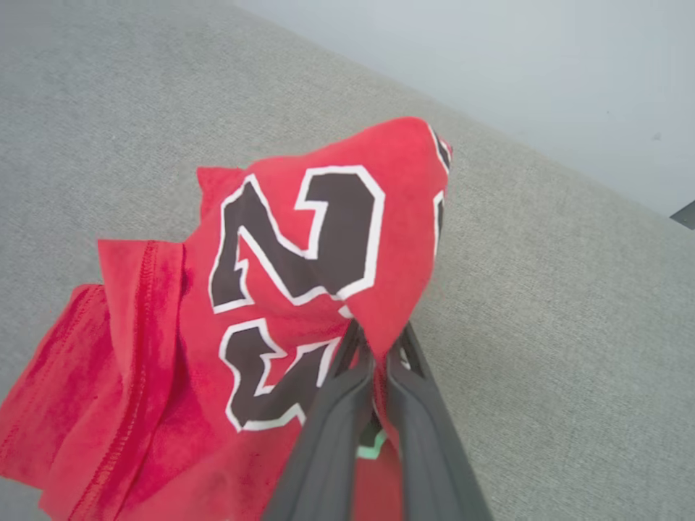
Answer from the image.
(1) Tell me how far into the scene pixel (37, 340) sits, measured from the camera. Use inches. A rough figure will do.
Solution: Approximately 9 in
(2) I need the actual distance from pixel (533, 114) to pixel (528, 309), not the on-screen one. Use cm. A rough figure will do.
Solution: Approximately 35 cm
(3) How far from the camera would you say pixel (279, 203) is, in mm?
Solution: Approximately 107 mm
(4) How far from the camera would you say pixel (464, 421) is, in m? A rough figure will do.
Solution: Approximately 0.21 m
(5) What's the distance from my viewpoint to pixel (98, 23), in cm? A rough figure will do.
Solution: Approximately 37 cm
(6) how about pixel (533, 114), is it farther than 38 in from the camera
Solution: No
